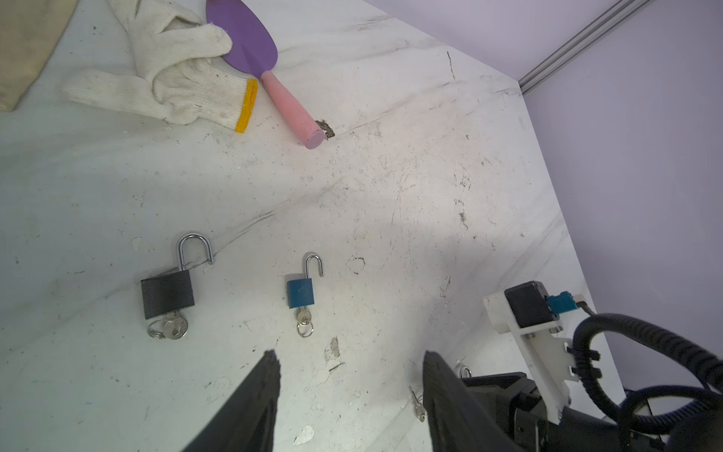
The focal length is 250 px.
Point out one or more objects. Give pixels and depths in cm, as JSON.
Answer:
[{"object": "black padlock", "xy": [167, 294], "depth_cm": 19.9}]

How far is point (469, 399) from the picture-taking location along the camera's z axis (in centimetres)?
7.0

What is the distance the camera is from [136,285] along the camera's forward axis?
20.1 cm

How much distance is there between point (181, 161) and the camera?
0.242 metres

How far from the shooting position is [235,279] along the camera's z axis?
9.23 inches

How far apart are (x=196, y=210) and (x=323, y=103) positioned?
206 mm

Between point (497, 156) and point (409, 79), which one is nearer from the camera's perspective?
point (409, 79)

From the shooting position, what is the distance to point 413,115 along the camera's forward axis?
16.87 inches

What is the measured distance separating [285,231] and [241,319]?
88mm

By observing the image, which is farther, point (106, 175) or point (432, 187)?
point (432, 187)

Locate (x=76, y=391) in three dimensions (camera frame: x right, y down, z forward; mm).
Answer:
(-188, 107, 171)

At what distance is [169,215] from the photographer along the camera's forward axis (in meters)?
0.225

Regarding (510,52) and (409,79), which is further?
(510,52)

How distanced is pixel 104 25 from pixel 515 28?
72.0 cm

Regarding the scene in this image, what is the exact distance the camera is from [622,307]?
1.764 ft

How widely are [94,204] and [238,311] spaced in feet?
0.456

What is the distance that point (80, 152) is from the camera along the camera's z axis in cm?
20.8

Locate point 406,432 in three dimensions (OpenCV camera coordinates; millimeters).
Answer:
(55, 206, 267)
